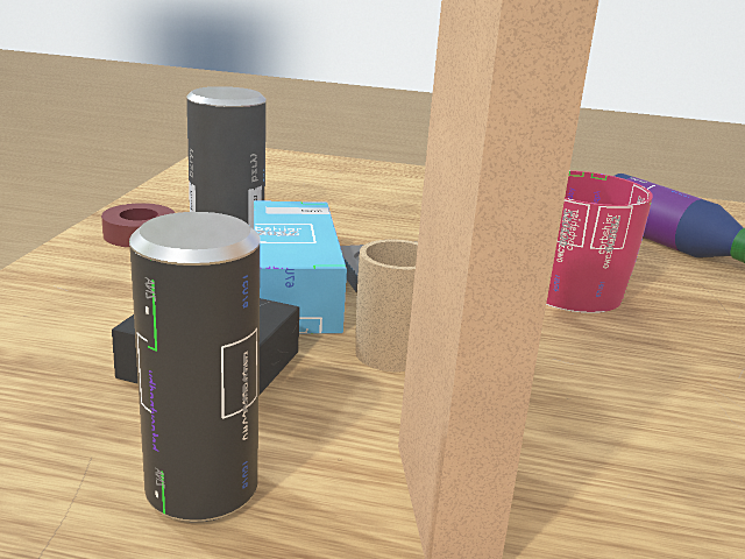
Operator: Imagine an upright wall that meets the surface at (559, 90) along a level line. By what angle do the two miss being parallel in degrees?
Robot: about 0 degrees
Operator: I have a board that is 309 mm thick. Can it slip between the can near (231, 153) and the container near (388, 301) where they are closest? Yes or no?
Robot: no
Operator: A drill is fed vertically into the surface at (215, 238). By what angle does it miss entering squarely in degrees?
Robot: about 0 degrees
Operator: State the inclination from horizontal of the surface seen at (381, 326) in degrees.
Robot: about 88 degrees
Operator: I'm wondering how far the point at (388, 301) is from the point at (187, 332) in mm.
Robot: about 180 mm
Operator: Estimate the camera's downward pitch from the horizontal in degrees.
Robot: about 24 degrees
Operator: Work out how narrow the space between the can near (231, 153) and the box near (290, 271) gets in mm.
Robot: about 37 mm
